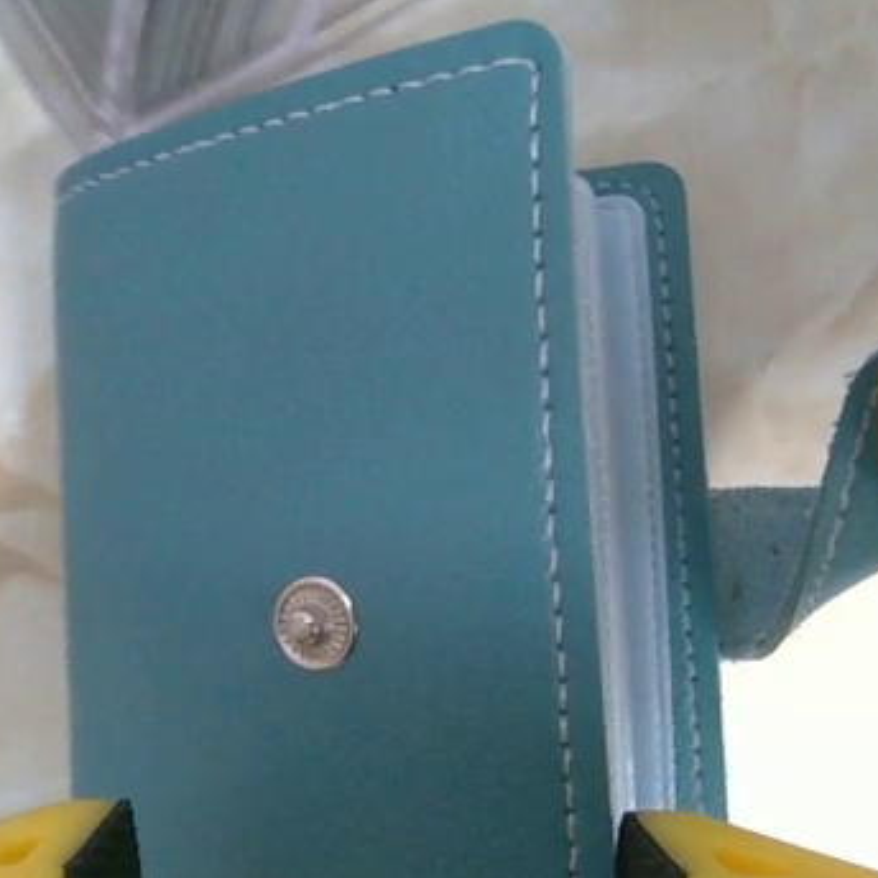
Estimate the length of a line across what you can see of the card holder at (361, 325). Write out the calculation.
True size ≈ 7.5 cm
Edge pixels: (69, 578), (709, 552)
Size in the image = sqrt((709 - 69)^2 + (578 - 552)^2) = 641 px
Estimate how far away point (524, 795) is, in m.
0.087
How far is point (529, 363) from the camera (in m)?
0.085
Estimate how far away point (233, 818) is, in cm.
10.2
